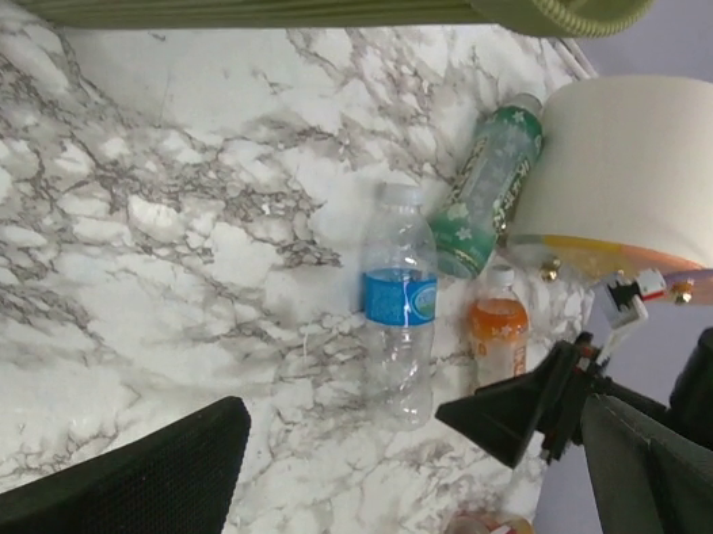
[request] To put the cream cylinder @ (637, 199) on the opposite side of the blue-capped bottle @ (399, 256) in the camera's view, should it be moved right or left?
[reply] left
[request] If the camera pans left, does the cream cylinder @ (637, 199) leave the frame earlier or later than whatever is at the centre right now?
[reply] earlier
